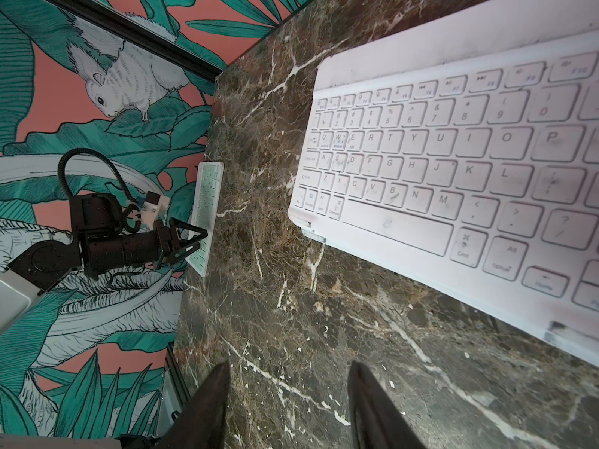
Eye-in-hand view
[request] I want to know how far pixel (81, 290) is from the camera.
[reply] Approx. 55.8 cm.
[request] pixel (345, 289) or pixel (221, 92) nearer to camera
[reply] Pixel (345, 289).
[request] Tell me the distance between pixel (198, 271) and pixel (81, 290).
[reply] Approx. 28.1 cm.
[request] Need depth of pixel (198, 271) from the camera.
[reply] Approx. 57.0 cm.
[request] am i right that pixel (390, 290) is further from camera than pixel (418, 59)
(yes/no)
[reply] Yes.
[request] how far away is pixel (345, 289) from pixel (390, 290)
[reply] Approx. 5.0 cm.
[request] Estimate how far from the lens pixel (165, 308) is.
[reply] Approx. 68.6 cm.
